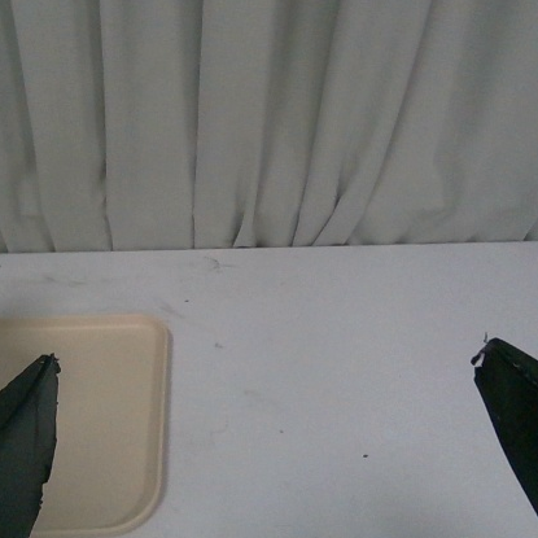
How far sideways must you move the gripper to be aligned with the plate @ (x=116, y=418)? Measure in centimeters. 8.1 centimeters left.
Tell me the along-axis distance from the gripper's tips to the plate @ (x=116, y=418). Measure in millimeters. 210 millimeters.
